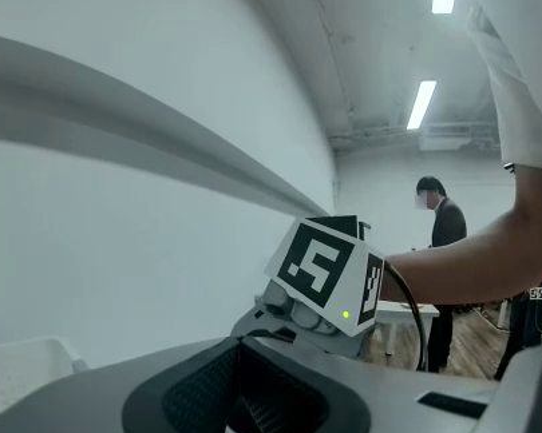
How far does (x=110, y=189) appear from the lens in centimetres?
43.4

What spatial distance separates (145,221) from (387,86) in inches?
135.34

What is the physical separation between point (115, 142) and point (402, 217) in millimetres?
4382

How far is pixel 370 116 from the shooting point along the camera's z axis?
323.3cm

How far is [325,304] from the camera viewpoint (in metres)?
0.14

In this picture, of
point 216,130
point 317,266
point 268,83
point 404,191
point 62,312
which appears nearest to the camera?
point 317,266

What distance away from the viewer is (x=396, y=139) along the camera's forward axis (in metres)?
3.79

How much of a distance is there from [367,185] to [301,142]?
9.102 feet

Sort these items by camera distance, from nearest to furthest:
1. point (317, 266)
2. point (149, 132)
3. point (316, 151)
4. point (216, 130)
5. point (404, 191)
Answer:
1. point (317, 266)
2. point (149, 132)
3. point (216, 130)
4. point (316, 151)
5. point (404, 191)

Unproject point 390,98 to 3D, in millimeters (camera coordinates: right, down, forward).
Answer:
(1869, -1829, 2755)

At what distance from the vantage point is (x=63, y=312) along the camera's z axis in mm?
284

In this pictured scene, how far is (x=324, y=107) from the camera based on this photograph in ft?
9.73

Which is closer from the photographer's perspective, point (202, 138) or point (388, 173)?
point (202, 138)

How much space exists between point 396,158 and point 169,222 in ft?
14.85

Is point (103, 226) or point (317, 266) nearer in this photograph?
point (317, 266)

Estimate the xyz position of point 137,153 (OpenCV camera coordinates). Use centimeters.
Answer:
(-39.2, -19.9, 51.4)

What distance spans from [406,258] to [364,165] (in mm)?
4342

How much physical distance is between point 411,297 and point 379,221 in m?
4.08

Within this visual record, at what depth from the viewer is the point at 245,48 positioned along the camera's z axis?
0.97 m

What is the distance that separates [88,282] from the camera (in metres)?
0.35

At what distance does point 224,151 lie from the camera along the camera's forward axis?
79.0 cm

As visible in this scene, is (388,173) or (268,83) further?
(388,173)

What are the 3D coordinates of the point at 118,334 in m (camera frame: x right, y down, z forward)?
(-0.400, 0.316, 0.391)
